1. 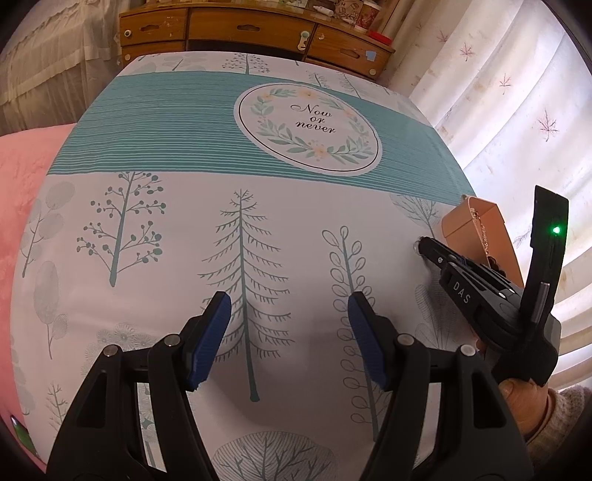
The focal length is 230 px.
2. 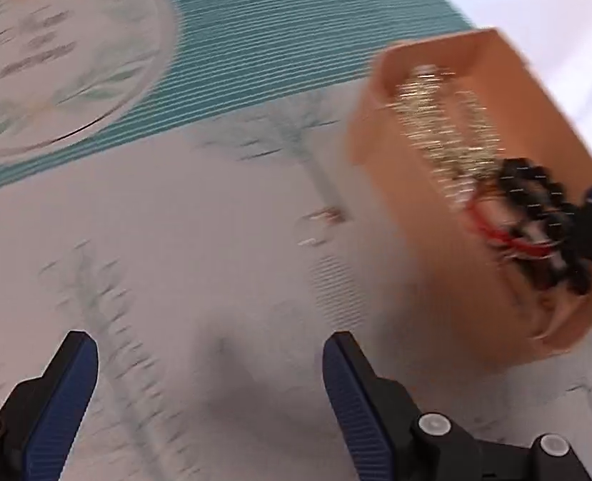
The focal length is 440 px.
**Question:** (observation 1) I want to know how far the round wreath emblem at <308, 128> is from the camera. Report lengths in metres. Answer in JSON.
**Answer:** {"answer_m": 0.261}

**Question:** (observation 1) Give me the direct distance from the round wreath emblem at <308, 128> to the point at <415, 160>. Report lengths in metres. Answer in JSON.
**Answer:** {"answer_m": 0.178}

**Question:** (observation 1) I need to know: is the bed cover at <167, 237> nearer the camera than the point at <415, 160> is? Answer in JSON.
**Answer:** {"answer": true}

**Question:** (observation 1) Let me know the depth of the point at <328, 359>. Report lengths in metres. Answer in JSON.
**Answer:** {"answer_m": 0.144}

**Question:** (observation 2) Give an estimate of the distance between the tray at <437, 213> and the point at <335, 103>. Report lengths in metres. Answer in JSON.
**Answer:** {"answer_m": 0.099}

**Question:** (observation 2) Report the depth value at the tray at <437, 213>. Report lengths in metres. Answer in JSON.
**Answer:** {"answer_m": 0.195}

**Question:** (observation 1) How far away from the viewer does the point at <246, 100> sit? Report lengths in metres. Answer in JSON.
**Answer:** {"answer_m": 0.261}

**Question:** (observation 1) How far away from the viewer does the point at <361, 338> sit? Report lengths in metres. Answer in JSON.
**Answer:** {"answer_m": 0.091}

